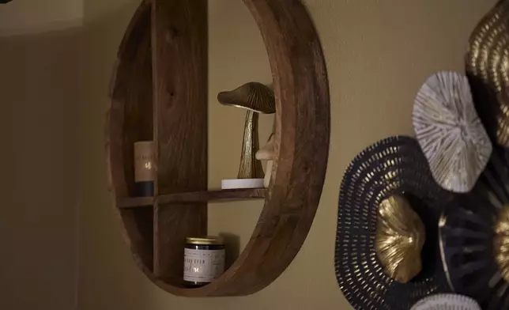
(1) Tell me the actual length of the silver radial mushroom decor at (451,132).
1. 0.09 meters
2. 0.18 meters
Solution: 2
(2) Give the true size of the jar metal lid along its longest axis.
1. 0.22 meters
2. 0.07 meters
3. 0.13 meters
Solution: 2
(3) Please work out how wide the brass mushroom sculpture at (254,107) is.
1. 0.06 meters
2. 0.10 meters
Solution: 2
